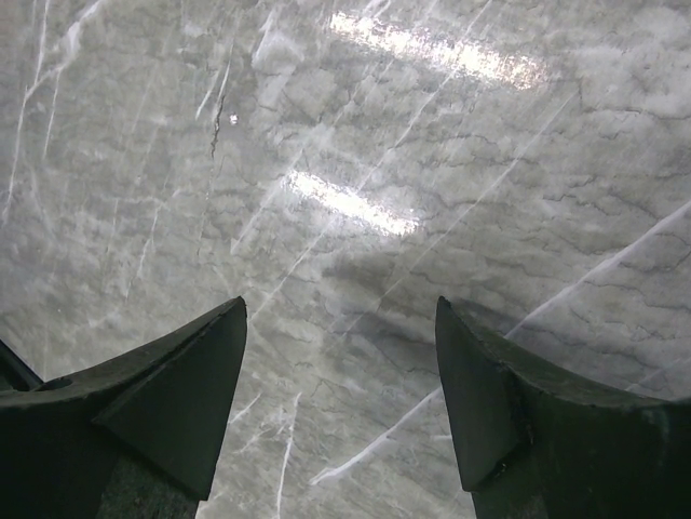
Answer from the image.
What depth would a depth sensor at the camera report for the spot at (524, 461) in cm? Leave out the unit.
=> 7.1
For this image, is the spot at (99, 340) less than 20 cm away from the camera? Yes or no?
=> No
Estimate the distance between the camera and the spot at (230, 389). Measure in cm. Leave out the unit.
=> 13.0
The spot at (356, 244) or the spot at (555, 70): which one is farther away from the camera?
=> spot at (356, 244)
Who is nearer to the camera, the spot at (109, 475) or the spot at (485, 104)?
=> spot at (109, 475)
